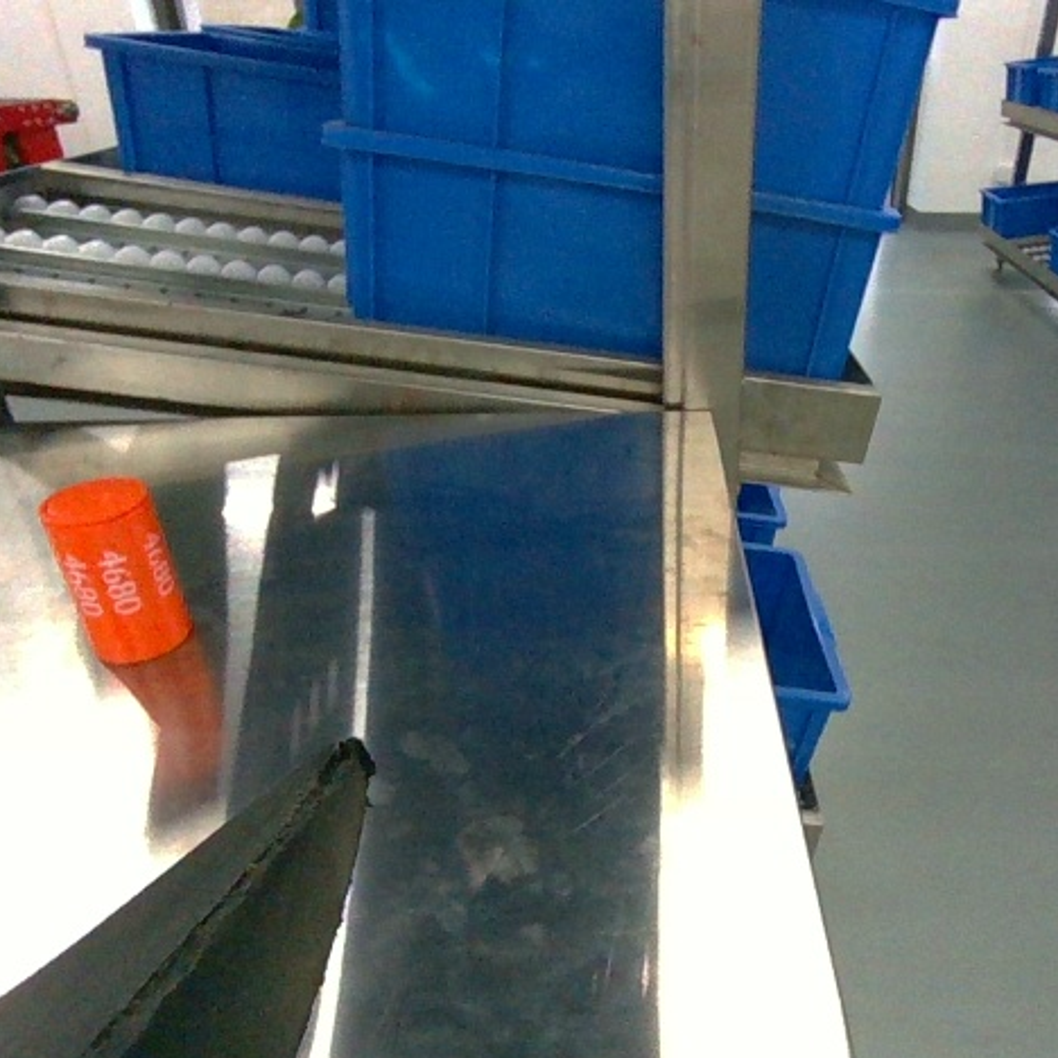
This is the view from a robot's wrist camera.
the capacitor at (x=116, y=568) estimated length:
9.4 cm.
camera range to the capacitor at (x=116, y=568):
43.2 cm.
